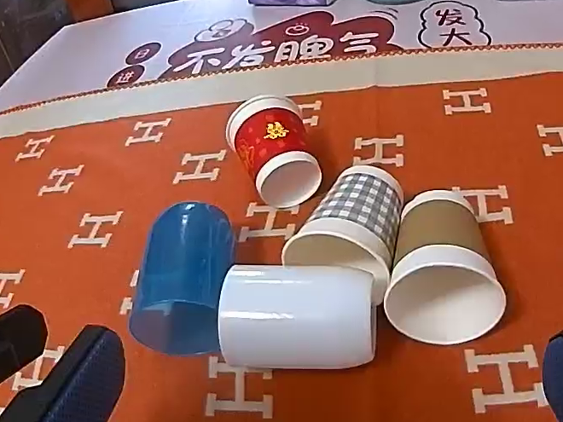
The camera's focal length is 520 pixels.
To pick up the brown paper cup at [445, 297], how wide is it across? 6.5 cm
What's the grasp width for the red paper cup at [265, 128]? 5.5 cm
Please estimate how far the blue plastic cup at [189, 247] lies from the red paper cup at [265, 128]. 13.1 cm
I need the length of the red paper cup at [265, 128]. 10.1 cm
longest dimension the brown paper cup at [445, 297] 10.1 cm
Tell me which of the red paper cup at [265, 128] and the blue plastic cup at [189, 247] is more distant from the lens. the red paper cup
